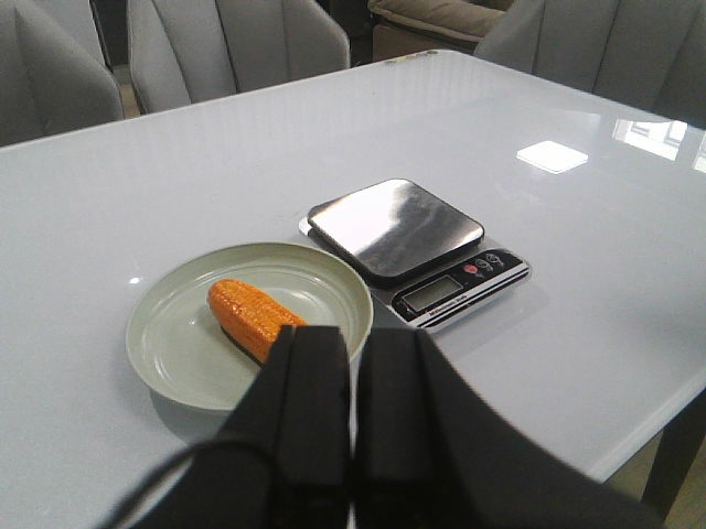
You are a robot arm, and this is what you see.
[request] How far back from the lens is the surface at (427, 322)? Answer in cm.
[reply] I'd say 44.4 cm.
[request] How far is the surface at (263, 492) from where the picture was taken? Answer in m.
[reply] Roughly 0.065 m from the viewpoint.
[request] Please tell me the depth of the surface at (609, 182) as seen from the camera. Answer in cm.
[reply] I'd estimate 68.3 cm.
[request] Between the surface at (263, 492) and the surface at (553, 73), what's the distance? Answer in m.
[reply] Best guess: 1.211 m.
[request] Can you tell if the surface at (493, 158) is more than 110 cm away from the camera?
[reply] no
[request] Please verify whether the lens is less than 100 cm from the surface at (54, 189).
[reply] yes
